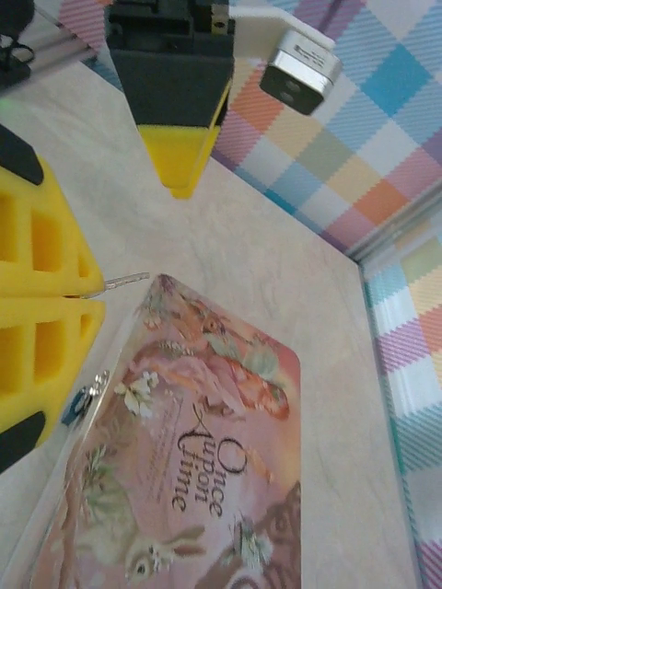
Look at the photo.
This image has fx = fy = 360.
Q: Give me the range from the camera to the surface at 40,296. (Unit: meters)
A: 0.063 meters
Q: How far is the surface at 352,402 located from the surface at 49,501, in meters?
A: 0.443 meters
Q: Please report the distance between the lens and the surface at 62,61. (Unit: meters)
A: 0.602 meters
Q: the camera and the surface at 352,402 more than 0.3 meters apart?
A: yes
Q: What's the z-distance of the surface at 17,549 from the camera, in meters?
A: 0.237 meters
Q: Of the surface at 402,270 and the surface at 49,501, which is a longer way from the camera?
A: the surface at 402,270
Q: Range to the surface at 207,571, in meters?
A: 0.219 meters
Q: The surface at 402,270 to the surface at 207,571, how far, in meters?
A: 0.713 meters
